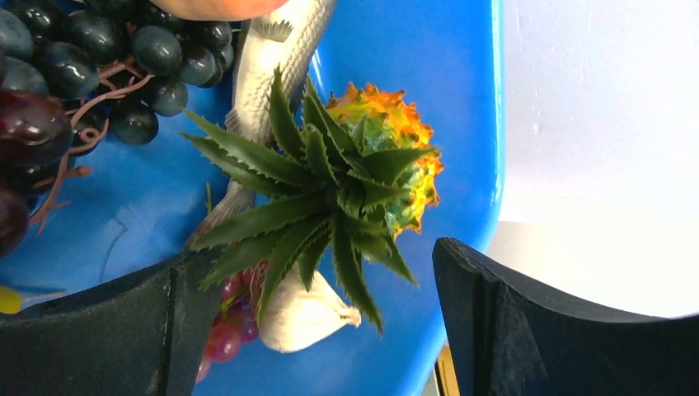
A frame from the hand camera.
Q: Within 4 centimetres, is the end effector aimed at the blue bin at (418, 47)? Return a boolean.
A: False
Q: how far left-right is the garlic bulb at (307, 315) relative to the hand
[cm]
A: Left: 1.3 centimetres.
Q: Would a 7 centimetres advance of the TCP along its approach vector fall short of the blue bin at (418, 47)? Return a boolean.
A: True
